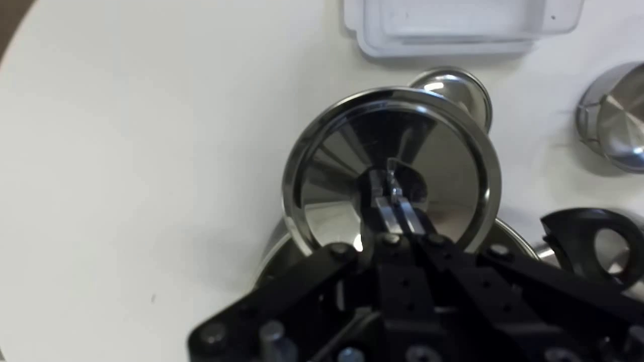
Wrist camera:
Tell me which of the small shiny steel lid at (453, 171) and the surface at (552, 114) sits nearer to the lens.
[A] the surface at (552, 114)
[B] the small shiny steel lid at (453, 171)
[B]

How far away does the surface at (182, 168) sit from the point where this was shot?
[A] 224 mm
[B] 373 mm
[B]

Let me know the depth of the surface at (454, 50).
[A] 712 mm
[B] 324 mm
[B]

